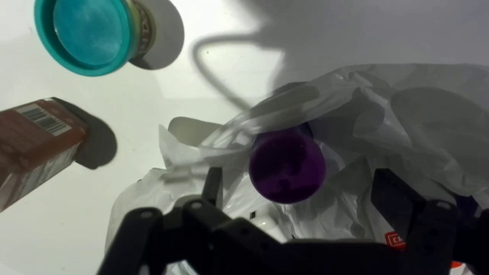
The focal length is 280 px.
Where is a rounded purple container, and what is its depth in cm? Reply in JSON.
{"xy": [287, 166], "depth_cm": 16.0}
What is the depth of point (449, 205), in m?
0.115
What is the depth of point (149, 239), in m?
0.094
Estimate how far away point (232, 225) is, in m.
0.095
